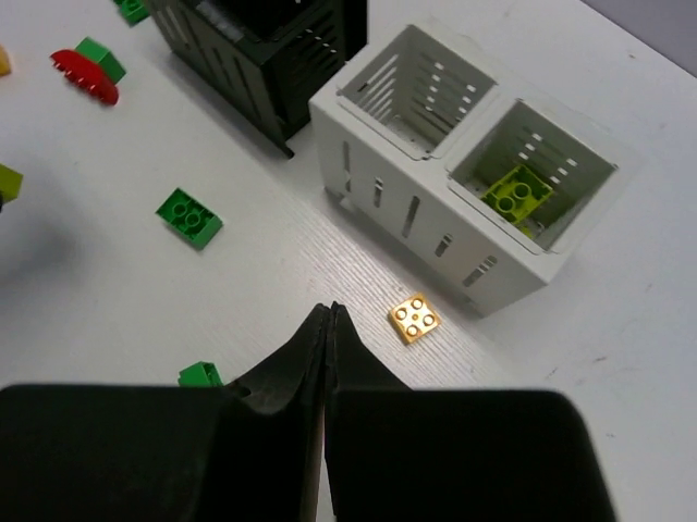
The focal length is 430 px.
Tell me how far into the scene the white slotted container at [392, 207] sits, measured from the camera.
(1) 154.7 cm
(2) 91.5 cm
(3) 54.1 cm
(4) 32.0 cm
4
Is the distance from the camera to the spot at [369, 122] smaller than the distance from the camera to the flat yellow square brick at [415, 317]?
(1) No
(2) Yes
2
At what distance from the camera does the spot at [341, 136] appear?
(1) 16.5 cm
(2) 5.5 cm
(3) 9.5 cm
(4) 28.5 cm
4
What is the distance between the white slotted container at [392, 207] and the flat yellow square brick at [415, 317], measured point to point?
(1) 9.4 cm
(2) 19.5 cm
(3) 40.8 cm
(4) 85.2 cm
1
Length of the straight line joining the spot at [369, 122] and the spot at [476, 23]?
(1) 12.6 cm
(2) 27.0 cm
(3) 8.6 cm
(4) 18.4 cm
2
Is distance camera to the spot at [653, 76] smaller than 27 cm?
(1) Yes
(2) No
2
